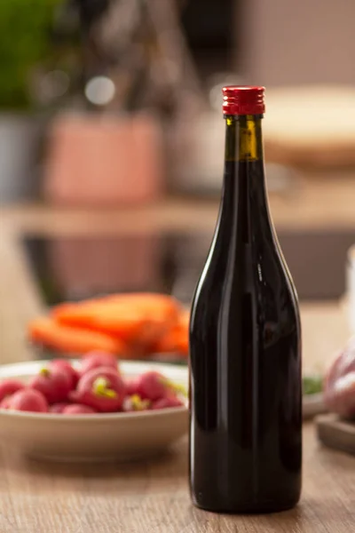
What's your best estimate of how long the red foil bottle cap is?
about 0.03 m
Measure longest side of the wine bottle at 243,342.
about 0.30 m
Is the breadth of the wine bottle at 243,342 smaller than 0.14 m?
yes
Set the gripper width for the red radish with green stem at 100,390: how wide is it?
about 0.04 m
